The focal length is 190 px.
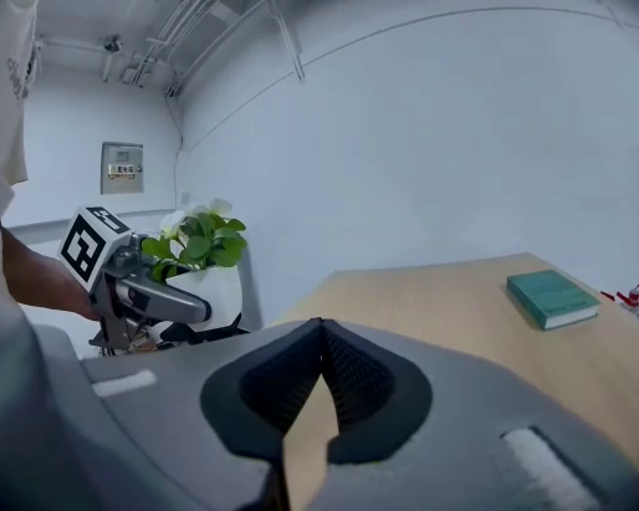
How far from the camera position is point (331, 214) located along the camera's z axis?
1043 mm

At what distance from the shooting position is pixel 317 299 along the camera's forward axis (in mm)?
732

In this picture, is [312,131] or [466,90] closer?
[466,90]

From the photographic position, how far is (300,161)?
1.051 meters

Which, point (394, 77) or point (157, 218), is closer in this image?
point (394, 77)

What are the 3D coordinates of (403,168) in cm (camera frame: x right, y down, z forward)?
(40.9, -41.4, 80.2)

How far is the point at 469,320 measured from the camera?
381mm

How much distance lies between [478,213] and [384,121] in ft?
2.093

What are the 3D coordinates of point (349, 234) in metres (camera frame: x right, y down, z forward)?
(0.168, -0.115, 1.020)

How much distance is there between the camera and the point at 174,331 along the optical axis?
1156mm

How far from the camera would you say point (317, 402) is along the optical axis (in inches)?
11.23

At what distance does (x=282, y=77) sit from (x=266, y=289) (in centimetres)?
157.0

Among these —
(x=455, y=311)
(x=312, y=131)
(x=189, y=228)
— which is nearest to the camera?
(x=189, y=228)

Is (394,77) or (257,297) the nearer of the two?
(394,77)

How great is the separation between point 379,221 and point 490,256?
0.571m

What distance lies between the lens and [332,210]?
40.75 inches

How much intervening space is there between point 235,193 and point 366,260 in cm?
112.7

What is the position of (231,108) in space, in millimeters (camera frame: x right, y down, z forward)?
(-755, -1215, 1219)

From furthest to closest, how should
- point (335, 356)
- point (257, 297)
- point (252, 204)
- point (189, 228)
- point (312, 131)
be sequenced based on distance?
point (257, 297) > point (252, 204) > point (312, 131) > point (189, 228) > point (335, 356)

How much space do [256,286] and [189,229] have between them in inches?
55.32

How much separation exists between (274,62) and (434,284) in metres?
1.723

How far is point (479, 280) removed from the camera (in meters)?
0.542

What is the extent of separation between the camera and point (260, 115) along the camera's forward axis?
1.105 metres
